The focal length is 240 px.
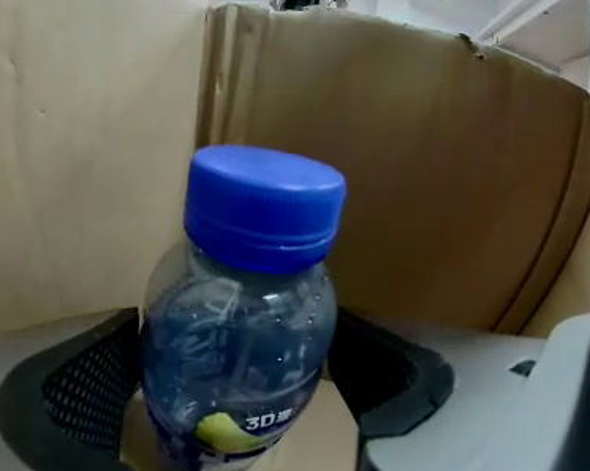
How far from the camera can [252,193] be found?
48 millimetres

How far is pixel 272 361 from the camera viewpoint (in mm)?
62

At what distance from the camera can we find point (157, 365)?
62 millimetres

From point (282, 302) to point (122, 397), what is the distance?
0.06 meters

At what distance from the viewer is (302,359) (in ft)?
0.22

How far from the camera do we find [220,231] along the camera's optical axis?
52mm

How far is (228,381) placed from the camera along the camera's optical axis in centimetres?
6.0

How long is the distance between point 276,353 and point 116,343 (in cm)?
4.5

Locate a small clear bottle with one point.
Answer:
(242, 340)

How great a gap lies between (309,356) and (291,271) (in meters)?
0.03

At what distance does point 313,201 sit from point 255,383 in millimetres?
51

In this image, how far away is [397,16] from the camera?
2.82m

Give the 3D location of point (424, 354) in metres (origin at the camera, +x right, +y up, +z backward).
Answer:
(0.033, -0.030, -0.058)

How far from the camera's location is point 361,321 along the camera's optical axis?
78mm

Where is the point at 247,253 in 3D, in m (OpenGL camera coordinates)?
(-0.010, -0.004, -0.053)
